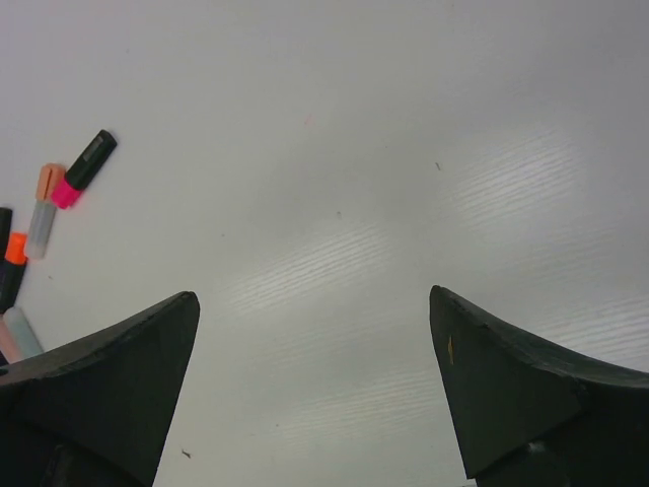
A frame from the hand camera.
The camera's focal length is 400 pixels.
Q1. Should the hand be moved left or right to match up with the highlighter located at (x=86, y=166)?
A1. left

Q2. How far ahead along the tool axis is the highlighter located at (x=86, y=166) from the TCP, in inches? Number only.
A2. 11

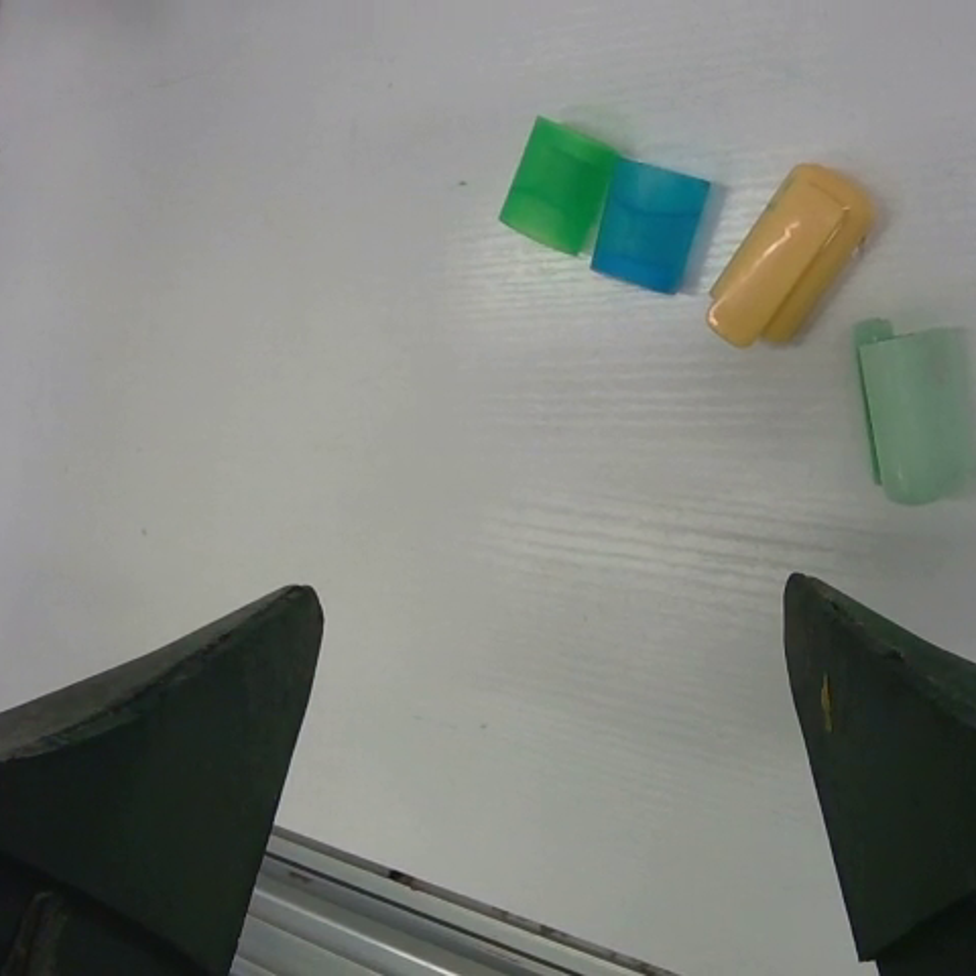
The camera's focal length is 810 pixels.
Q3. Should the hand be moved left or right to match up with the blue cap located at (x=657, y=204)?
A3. right

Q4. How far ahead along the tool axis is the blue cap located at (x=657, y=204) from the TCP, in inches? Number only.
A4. 4

